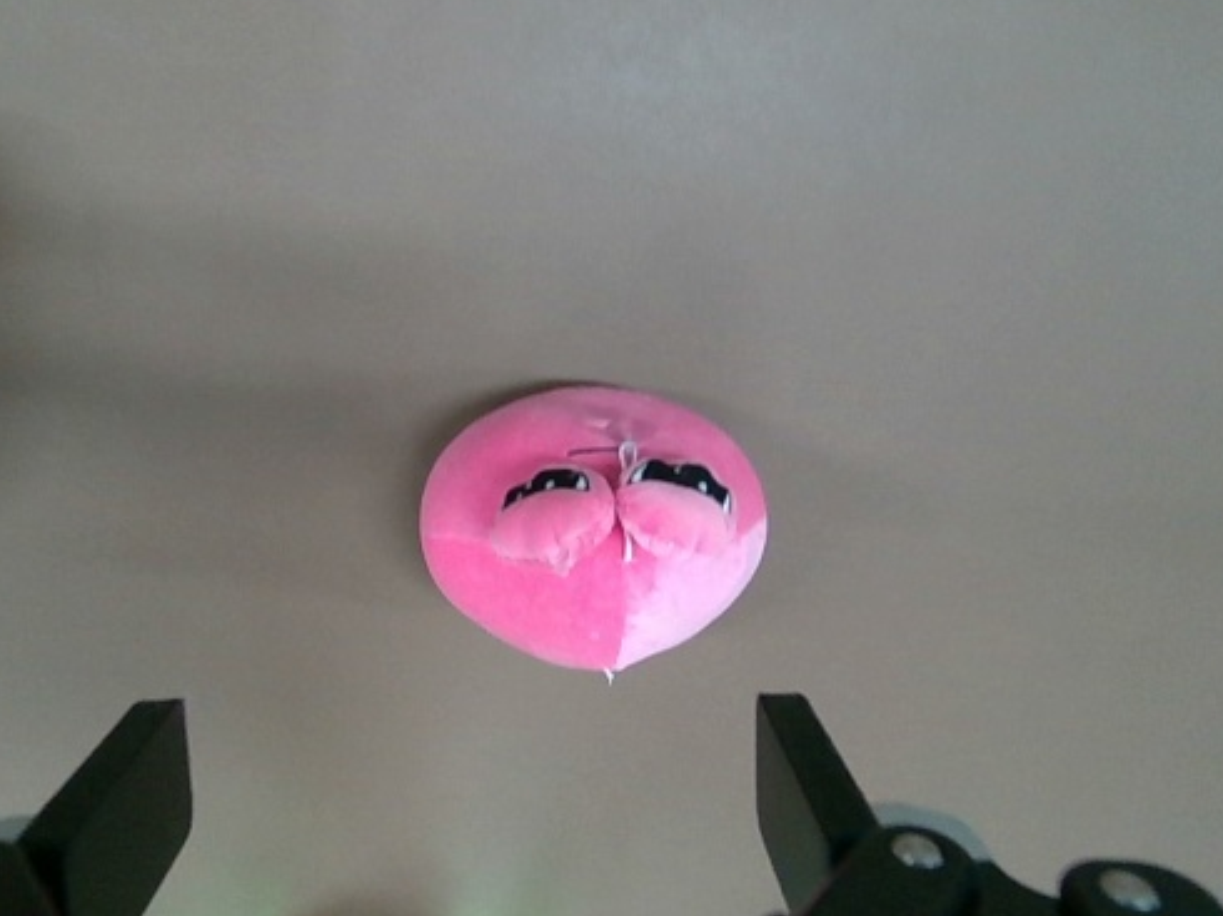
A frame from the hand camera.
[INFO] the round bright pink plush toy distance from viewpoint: 42 centimeters.
